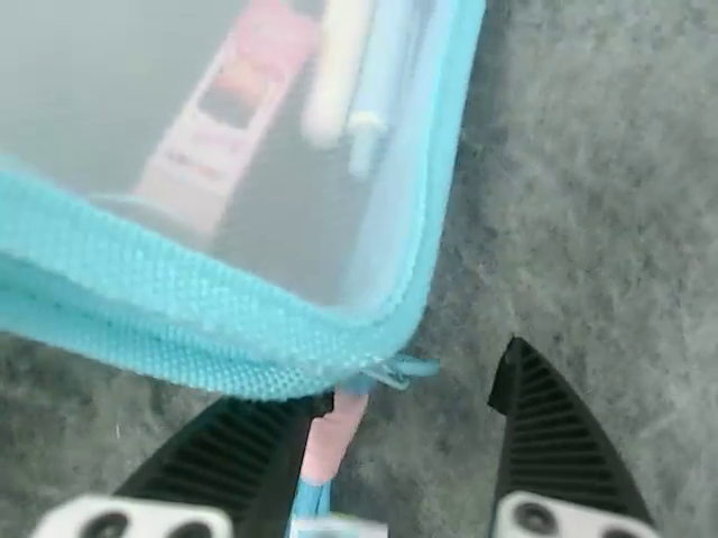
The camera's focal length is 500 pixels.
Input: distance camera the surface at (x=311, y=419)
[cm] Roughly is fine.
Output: Maybe 11 cm.
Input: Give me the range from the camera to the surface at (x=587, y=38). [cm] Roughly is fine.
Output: I'd say 18 cm.
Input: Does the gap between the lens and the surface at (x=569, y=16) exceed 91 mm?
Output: yes
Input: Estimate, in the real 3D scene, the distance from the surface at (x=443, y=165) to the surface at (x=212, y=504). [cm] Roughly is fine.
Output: About 9 cm, straight-line.
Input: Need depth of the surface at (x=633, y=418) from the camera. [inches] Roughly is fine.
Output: Roughly 7 in.
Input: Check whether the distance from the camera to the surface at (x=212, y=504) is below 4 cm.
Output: no
